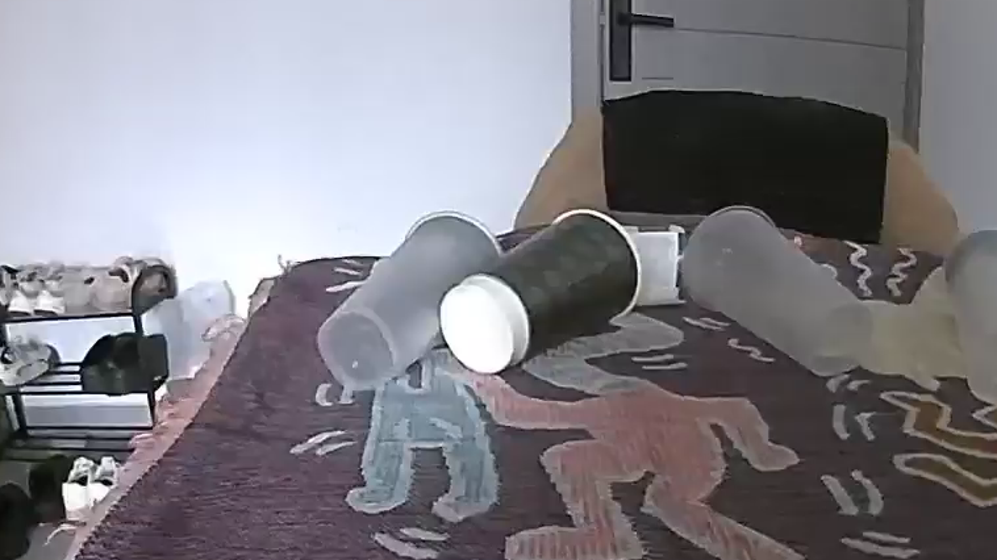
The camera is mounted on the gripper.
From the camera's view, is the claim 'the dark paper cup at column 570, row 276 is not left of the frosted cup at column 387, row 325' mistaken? no
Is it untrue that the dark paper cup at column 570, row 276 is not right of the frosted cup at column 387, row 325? yes
